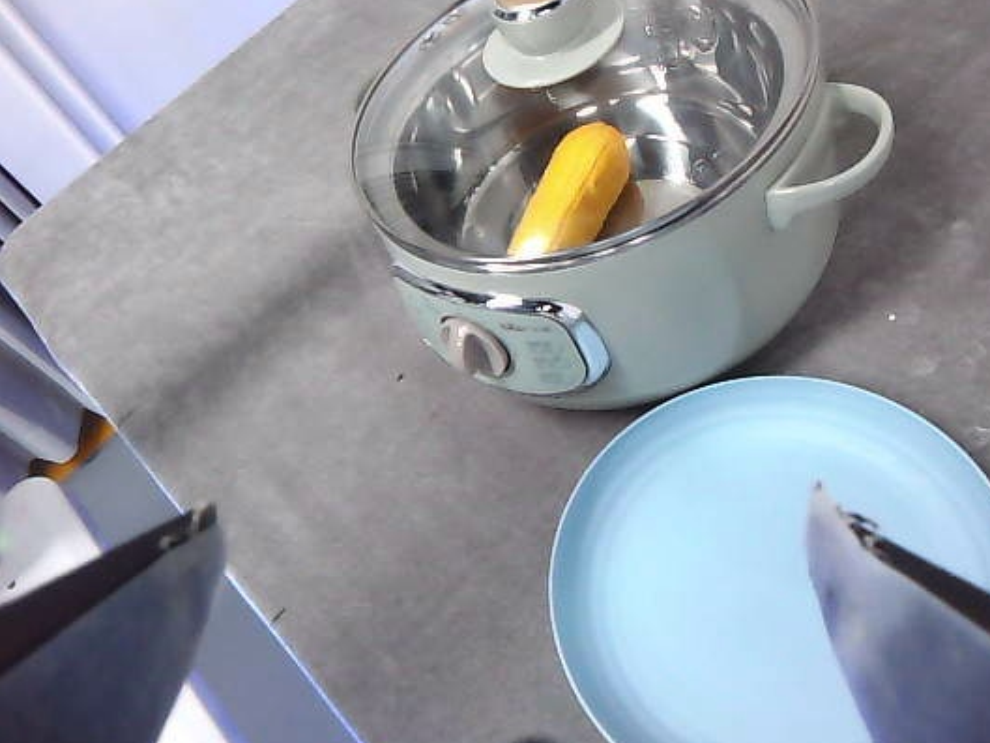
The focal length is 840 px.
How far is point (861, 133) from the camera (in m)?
0.391
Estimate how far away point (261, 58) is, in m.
0.846
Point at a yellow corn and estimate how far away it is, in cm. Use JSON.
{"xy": [571, 189], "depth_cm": 46.5}
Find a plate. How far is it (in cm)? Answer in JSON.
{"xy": [788, 592], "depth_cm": 38.2}
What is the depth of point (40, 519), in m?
0.570
